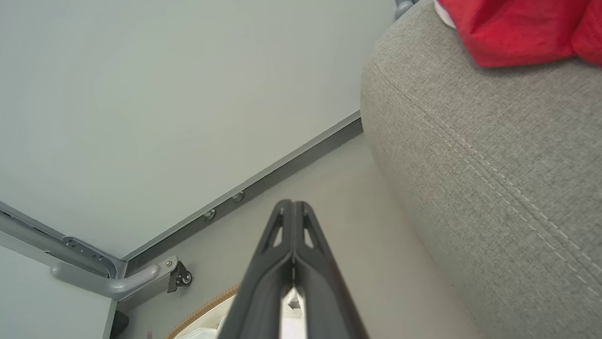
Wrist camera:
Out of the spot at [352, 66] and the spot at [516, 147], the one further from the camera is the spot at [352, 66].
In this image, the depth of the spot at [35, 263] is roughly 0.587 meters.
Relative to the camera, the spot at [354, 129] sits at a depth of 0.784 meters.
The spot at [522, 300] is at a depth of 0.169 meters.
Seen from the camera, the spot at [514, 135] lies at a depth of 0.184 meters.
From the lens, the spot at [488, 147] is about 0.195 meters away.
